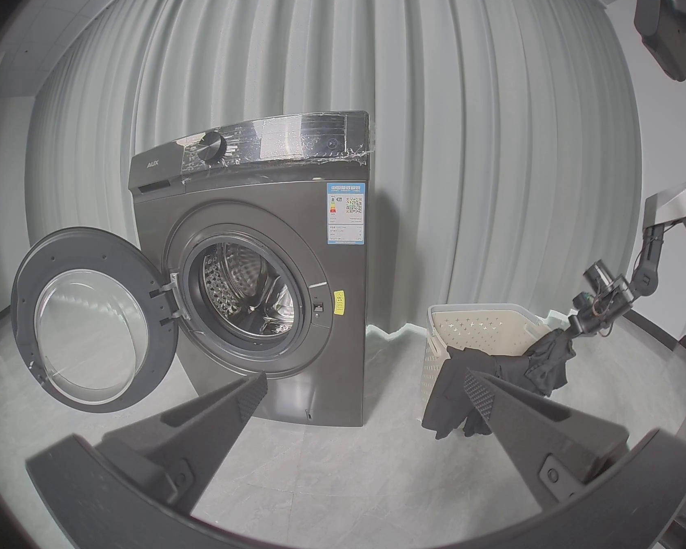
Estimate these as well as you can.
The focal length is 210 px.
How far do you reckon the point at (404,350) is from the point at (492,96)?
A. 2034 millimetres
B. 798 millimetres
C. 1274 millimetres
C
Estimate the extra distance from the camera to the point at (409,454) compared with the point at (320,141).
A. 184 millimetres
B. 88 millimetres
A
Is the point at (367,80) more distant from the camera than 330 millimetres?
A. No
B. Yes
B
